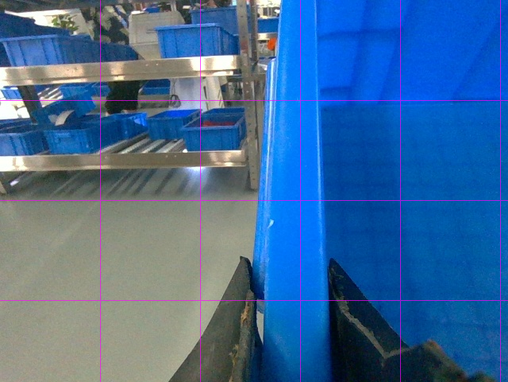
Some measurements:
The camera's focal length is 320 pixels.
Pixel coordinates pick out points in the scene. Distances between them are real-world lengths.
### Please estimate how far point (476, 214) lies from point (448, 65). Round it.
Roughly 0.12m.

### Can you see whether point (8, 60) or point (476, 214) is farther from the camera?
Point (8, 60).

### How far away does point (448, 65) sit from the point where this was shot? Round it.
Roughly 0.25m.

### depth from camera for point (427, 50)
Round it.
Roughly 0.24m.

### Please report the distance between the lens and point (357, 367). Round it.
Roughly 0.06m.

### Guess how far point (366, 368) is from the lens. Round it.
Roughly 0.06m.

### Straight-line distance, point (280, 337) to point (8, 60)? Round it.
Roughly 2.47m.

